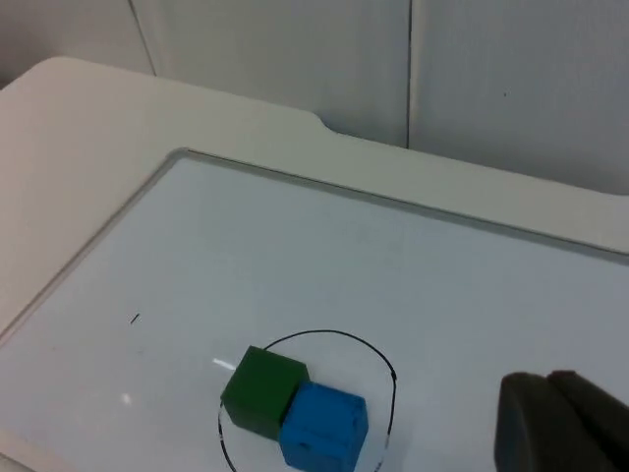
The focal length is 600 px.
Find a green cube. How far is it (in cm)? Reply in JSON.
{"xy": [262, 392], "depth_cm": 44.7}
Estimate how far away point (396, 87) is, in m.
0.682
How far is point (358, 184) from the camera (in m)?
0.667
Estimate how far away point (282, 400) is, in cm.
44.1
